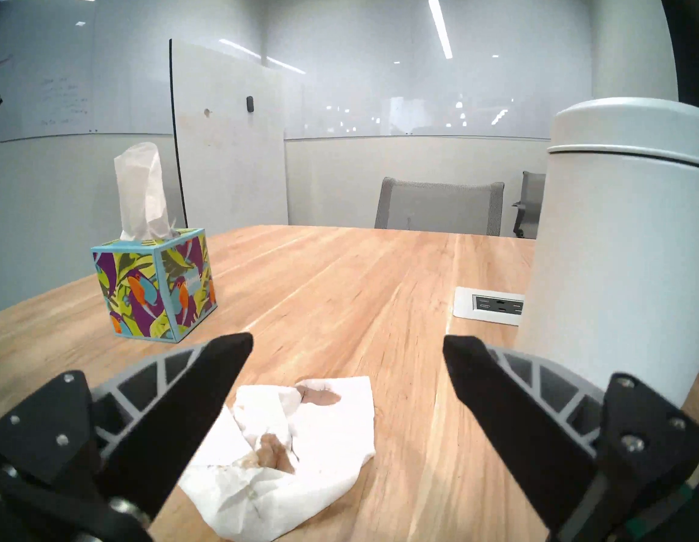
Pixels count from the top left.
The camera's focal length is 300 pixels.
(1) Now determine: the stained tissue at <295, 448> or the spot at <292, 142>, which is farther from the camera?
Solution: the spot at <292, 142>
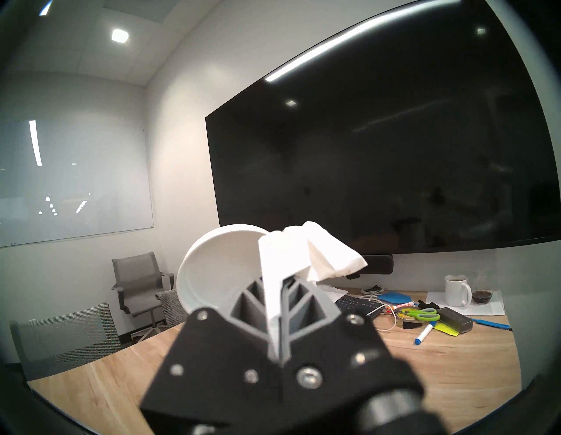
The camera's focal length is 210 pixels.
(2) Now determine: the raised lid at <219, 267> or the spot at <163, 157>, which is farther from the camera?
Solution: the spot at <163, 157>
